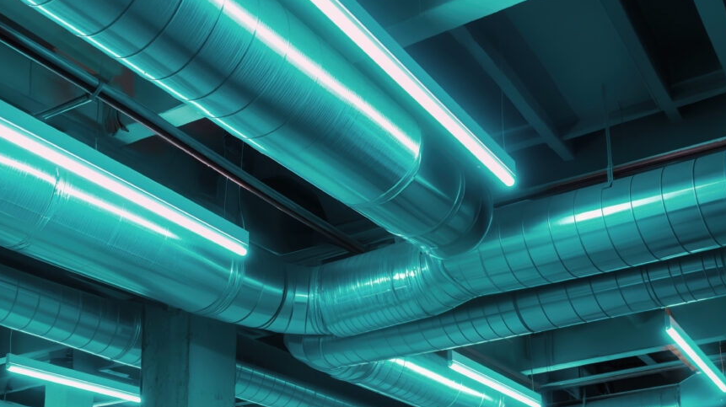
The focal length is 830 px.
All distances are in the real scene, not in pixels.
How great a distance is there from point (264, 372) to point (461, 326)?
9.09 feet

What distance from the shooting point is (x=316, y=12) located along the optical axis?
5074mm

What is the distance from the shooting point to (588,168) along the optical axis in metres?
7.73

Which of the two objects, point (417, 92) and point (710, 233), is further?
point (710, 233)

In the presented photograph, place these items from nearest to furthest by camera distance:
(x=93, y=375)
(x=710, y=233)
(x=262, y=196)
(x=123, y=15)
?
1. (x=123, y=15)
2. (x=710, y=233)
3. (x=262, y=196)
4. (x=93, y=375)

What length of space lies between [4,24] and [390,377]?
241 inches

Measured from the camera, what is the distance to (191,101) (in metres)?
4.63

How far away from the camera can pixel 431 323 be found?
27.9ft

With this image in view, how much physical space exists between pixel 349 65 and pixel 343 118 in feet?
1.17

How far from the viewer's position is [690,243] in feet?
20.7

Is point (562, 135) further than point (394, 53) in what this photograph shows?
Yes

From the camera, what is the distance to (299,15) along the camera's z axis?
5.27 meters

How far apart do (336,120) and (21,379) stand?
9.09 meters

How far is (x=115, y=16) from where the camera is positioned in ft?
13.1

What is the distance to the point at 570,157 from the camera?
7851mm

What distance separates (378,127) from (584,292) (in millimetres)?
3826

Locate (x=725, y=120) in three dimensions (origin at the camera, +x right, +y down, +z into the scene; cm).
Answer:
(305, -69, 705)

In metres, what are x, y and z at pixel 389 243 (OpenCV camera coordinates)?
(0.29, 0.44, 9.27)

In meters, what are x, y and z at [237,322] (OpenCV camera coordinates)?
(-1.21, 1.14, 7.95)

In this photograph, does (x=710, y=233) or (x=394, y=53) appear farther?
(x=710, y=233)

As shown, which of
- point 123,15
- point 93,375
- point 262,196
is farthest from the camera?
point 93,375

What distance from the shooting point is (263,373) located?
9.96 metres

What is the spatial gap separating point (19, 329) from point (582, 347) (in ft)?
24.4
